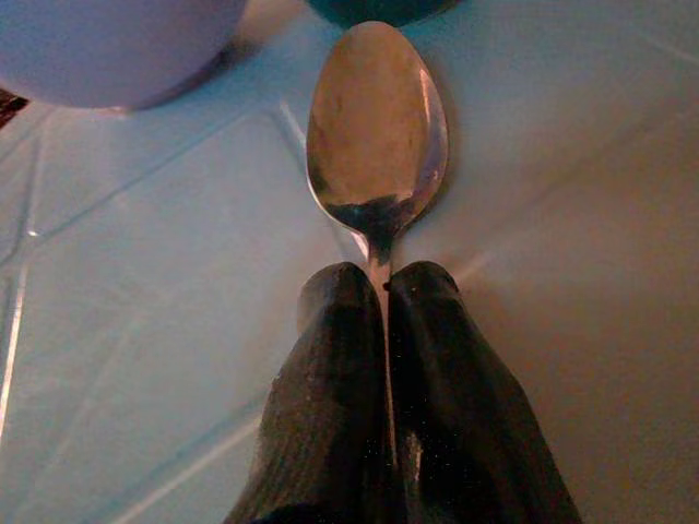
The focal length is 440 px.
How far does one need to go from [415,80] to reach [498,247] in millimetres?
56

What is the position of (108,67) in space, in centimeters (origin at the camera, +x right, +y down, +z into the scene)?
(-8.4, -6.6, 15.4)

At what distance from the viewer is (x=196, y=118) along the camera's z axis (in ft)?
0.54

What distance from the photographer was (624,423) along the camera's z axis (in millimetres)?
74

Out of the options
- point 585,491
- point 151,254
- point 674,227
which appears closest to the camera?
point 585,491

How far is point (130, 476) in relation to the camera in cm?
9.3

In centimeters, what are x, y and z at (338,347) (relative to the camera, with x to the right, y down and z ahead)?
(-0.2, 1.4, 6.8)

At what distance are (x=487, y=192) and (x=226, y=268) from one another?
70 millimetres

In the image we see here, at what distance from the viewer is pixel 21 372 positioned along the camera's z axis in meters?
0.12

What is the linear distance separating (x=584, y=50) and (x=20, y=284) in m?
0.18

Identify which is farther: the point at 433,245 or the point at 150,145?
the point at 150,145

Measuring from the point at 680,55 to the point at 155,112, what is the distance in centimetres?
17.4

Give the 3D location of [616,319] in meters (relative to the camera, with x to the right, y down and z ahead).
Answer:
(0.051, 0.012, 0.084)

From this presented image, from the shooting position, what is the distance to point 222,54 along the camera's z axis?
18.5cm

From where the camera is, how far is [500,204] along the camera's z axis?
0.342 ft

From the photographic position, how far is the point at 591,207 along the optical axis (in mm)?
99

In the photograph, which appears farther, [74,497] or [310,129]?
[310,129]

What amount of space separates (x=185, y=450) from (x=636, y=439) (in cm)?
8.5

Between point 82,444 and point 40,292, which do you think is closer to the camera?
point 82,444

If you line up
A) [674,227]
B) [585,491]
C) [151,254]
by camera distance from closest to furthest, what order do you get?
[585,491] → [674,227] → [151,254]

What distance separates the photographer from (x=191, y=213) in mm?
134

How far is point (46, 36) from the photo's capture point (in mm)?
137
